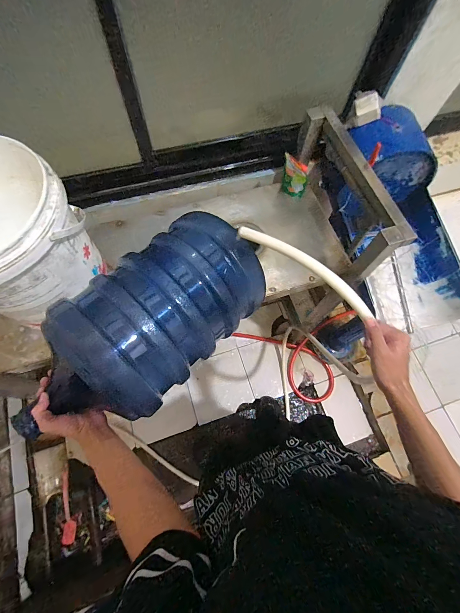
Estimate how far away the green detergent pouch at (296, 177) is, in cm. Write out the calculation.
Edges: (296, 158), (292, 197)
True size ~ 11.6 cm
Size in the image = sqrt((296 - 292)**2 + (197 - 158)**2) = 39 px
Focal length ~ 280 px
Distance = focal length * true size / size in the image = 280 * 11.6 / 39 = 83.3 cm
